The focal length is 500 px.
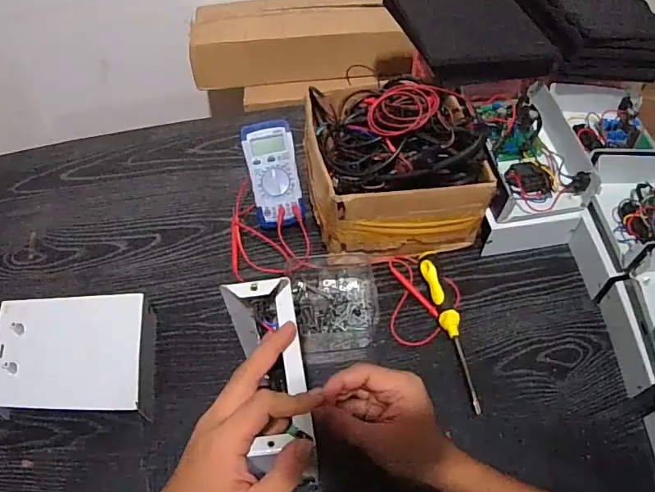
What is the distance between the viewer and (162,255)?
65.9 cm

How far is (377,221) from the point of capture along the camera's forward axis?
0.59 metres

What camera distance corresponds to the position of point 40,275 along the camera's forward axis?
63.3 cm

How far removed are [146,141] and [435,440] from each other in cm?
64.8

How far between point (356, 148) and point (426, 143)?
0.298ft

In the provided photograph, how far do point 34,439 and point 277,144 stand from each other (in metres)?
0.49

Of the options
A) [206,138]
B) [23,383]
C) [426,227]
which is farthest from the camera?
[206,138]

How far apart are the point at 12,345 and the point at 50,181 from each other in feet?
1.10

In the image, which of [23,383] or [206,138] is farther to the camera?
[206,138]

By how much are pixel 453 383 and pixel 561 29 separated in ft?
1.61

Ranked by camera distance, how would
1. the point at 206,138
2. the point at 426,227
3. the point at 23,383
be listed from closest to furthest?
the point at 23,383 → the point at 426,227 → the point at 206,138

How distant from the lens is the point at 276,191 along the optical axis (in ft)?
2.16

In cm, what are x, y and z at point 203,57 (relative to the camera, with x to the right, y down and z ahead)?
(-25.8, -38.8, 96.8)

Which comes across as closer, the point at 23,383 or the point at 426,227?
the point at 23,383

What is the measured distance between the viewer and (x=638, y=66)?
2.100 feet

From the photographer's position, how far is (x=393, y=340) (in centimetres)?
59.0

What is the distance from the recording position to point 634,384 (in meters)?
0.53

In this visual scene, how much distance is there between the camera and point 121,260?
0.66 metres

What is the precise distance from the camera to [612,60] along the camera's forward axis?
0.62 meters

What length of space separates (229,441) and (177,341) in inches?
11.55

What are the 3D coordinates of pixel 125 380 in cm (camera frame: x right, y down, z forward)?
(-21.3, 14.6, 49.0)

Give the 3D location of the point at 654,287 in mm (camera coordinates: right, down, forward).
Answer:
(411, 59, 532)
